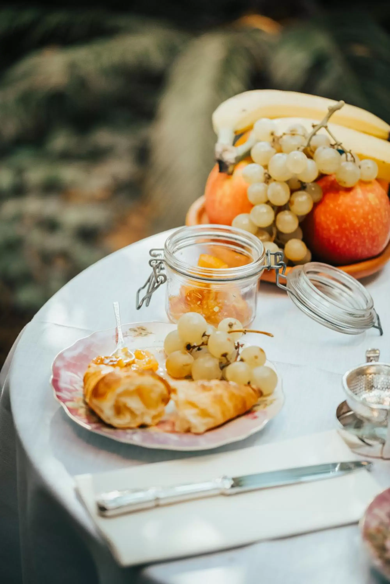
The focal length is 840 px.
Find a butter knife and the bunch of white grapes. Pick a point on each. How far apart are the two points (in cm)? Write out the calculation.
Butter knife: pixel (220, 486), depth: about 59.8 cm
Bunch of white grapes: pixel (292, 183), depth: about 85.2 cm
Offset across the image: about 26.1 cm
Depth offset = 85.2 - 59.8 = 25.4 cm
Distance = sqrt(offset across the image^2 + depth offset^2) = sqrt(26.1^2 + 25.4^2) = 36.4 cm
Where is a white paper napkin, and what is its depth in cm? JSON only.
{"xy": [232, 510], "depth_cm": 58.6}
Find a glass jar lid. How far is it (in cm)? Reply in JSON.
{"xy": [331, 298], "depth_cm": 83.6}
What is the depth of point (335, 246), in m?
0.87
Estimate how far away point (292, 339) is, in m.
0.79
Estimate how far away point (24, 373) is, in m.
0.71
